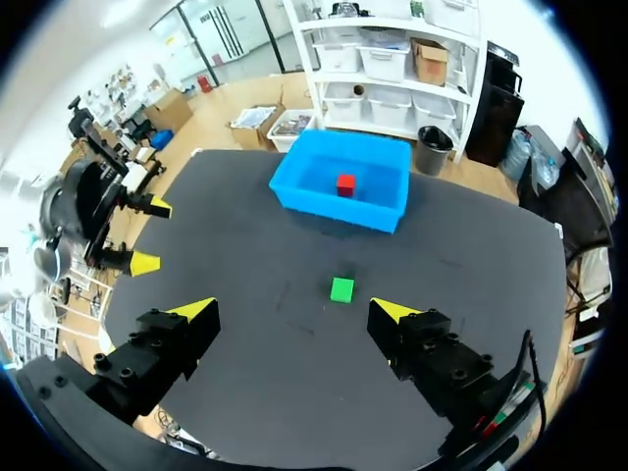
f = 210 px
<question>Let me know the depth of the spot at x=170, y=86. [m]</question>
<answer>The depth is 2.598 m.</answer>
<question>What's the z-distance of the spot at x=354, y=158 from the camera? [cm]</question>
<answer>41.6 cm.</answer>
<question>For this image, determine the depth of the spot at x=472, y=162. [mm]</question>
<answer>Looks like 1148 mm.</answer>
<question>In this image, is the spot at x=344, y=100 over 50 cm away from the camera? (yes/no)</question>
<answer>yes</answer>
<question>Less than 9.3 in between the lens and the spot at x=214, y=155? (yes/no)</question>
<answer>no</answer>
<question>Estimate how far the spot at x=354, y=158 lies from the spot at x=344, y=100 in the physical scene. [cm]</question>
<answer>About 109.9 cm apart.</answer>
